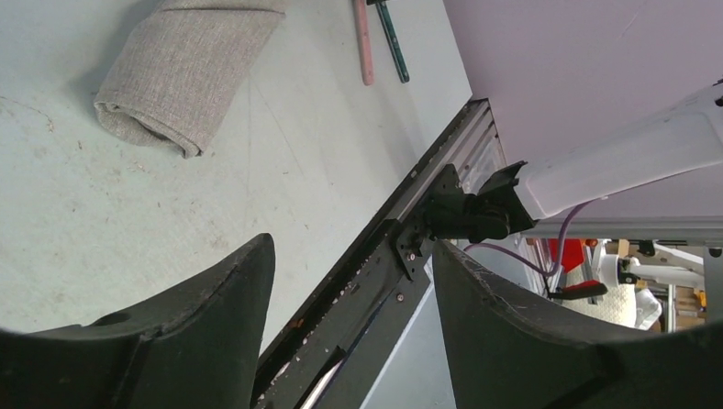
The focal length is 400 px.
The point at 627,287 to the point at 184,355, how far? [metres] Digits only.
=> 1.826
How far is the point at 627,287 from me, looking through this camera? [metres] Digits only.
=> 1.529
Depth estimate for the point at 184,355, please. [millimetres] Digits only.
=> 72
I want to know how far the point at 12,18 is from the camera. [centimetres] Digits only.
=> 22.8
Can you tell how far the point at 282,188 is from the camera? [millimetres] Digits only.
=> 376
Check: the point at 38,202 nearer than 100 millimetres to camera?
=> no
